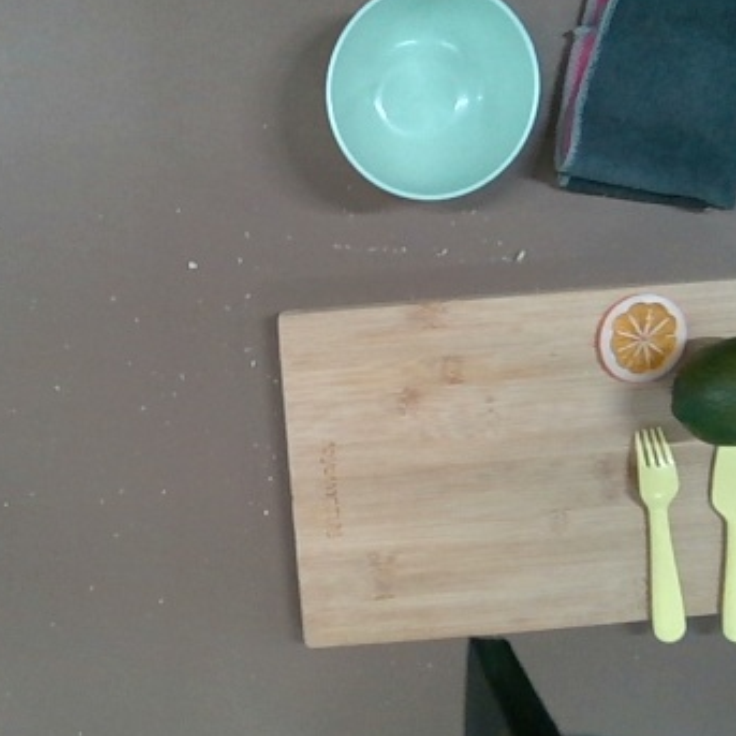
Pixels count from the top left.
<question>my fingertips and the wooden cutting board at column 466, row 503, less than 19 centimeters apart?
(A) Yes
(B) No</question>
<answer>(B)</answer>
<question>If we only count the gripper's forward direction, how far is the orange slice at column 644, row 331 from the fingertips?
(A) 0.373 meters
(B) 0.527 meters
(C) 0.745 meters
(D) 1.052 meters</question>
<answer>(A)</answer>
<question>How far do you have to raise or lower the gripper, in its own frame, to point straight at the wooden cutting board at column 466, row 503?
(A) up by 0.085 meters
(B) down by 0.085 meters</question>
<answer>(B)</answer>
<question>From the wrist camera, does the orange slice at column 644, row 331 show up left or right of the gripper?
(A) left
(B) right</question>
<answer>(B)</answer>
